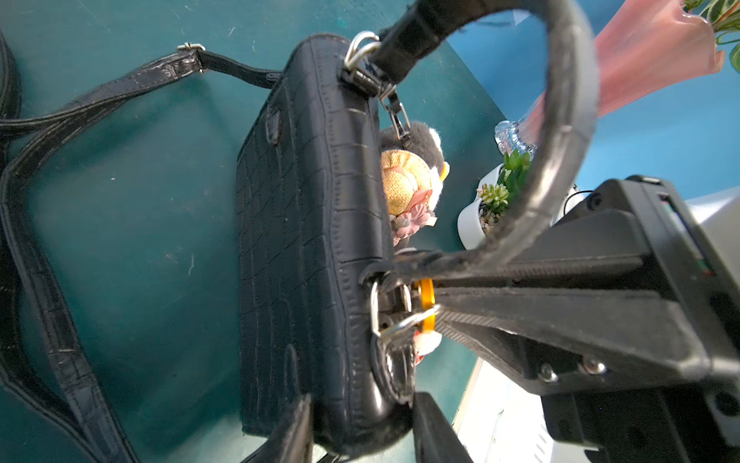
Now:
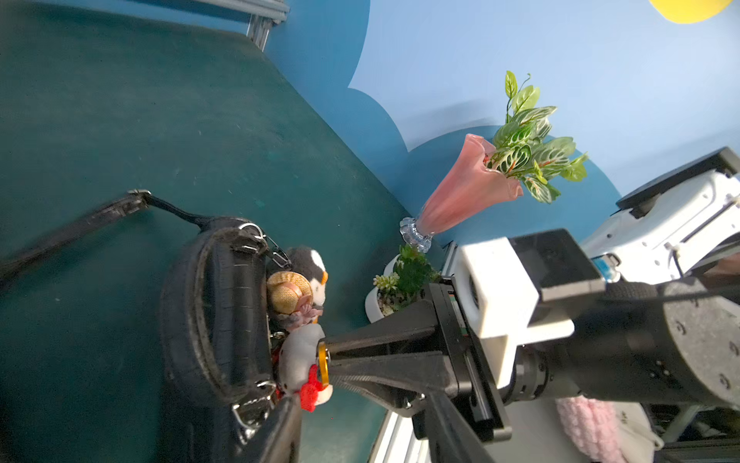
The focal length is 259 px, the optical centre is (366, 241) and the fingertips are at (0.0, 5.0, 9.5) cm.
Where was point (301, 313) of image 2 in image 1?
[411, 217]
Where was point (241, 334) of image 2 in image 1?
[365, 217]
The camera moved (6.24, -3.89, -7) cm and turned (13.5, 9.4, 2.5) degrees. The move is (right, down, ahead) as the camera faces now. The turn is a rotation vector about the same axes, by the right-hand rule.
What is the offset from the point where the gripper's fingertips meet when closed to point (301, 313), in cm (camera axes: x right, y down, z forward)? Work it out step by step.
In image 1: (411, 217)
Lens distortion: small
Without the rotation = (411, 217) rotated by (-13.5, -9.4, -2.5) degrees = (368, 277)
Shift in x = 368 - 301 = 67 px
Pixels from centre = 368 - 366 = 2 px
Depth = (focal length * move right - pixels from centre * move ahead) / shift = (259 * 6.24 - 2 * (-7)) / 67 = (1616.16 - (-14)) / 67 = 1630.16 / 67 = 24.3 cm
Right of the camera ~ -6.1 cm
Down from the camera ~ 6.3 cm
From the fingertips = (right, down, depth) - fingertips = (-6.1, 6.3, 24.3) - (0.0, 5.0, 9.5) = (-6.1, 1.3, 14.8) cm
Is that point where the fingertips would close? no
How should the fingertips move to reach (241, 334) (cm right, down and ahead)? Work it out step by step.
In image 1: (365, 217)
Lens distortion: small
Without the rotation = (365, 217) rotated by (-13.5, -9.4, -2.5) degrees = (322, 280)
Shift in x = 322 - 241 = 81 px
Pixels from centre = 322 - 366 = -44 px
Depth = (focal length * move right - pixels from centre * move ahead) / shift = (259 * 6.24 - (-44) * (-7)) / 81 = (1616.16 - 308) / 81 = 1308.16 / 81 = 16.2 cm
Right of the camera ~ -7.8 cm
Down from the camera ~ 5.4 cm
From the fingertips = (right, down, depth) - fingertips = (-7.8, 5.4, 16.2) - (0.0, 5.0, 9.5) = (-7.8, 0.4, 6.7) cm
Is that point where the fingertips would close? no
